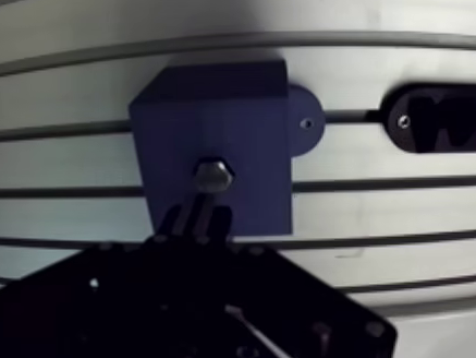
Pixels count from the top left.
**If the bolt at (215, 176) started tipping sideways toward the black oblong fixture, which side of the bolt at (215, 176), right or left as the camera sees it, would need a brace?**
Right.

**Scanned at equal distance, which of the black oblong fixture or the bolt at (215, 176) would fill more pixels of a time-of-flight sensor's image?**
The black oblong fixture.

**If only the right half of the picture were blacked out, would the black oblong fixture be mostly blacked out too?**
Yes.

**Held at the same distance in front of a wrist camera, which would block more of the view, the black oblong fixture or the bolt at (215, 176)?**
The black oblong fixture.

